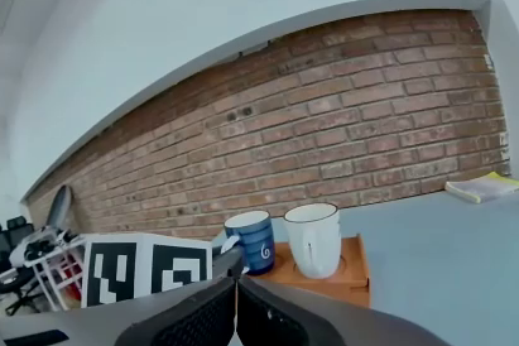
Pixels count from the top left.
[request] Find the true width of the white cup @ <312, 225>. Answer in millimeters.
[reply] 67
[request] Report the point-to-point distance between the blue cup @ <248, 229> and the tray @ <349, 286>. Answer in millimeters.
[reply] 158
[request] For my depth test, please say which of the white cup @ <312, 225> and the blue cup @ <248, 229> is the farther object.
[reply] blue cup
